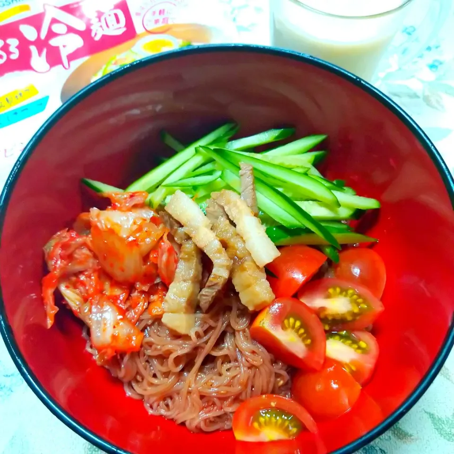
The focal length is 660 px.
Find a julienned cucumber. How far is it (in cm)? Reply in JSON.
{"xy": [275, 200], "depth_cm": 28.2}
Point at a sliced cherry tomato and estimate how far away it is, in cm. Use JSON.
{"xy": [270, 419], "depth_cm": 25.9}
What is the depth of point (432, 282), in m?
0.27
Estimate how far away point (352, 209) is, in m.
0.29
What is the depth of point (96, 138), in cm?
29.0
